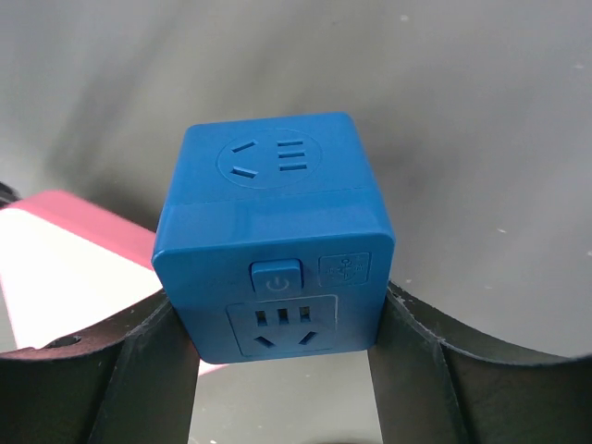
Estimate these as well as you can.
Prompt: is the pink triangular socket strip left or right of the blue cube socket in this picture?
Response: left

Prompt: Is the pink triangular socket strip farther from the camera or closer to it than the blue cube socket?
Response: farther

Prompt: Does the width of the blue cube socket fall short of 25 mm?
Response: no

